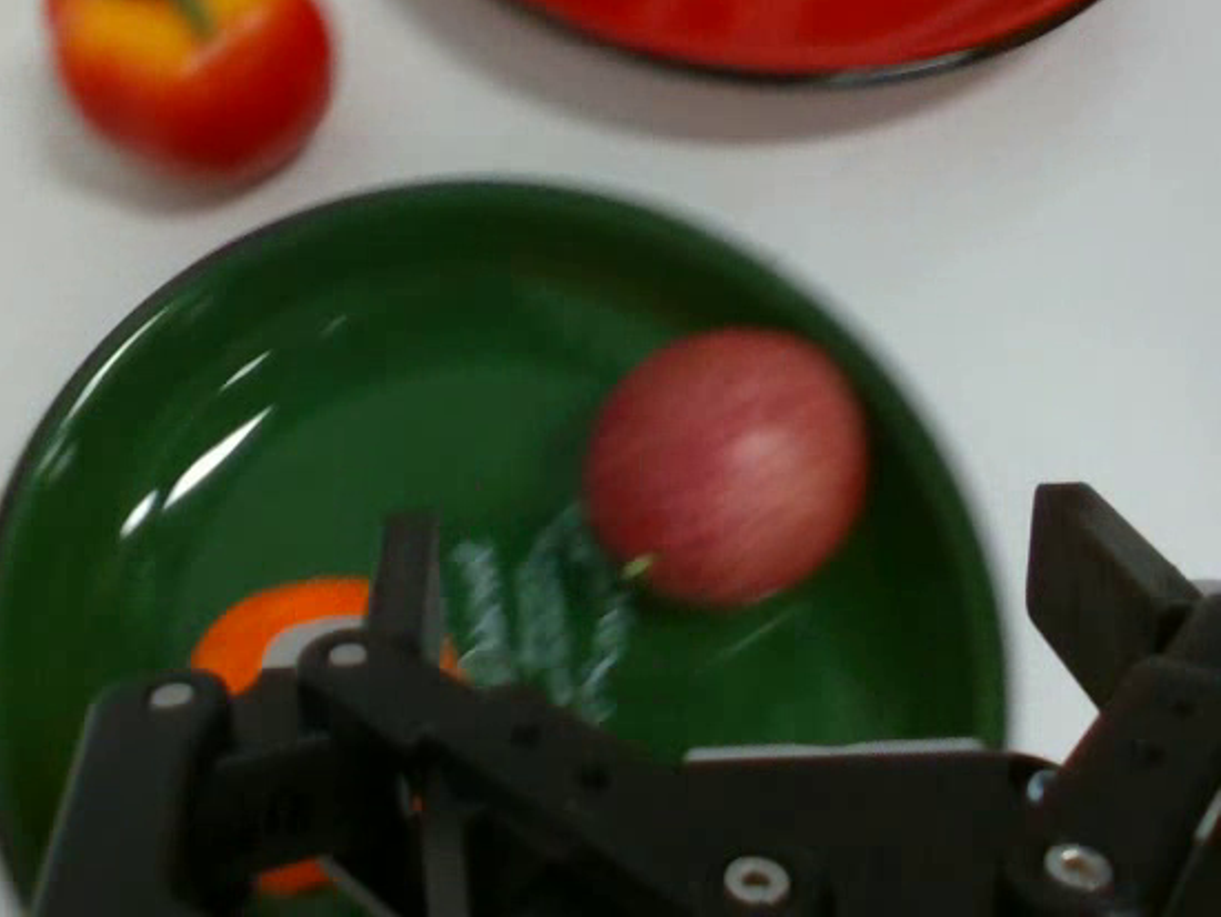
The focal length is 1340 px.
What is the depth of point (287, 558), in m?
0.32
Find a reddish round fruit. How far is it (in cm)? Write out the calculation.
Location: (729, 451)
Endpoints: (587, 467), (866, 467)
Size in the image = 866 - 587 = 279 px
Physical size ≈ 6.2 cm
Distance from the camera = focal length * physical size / size in the image = 1340 * 6.2 / 279 = 29.8 cm
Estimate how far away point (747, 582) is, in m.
0.29
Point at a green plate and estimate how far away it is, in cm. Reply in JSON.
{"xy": [394, 349], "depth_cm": 33.6}
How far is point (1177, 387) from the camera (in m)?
0.34
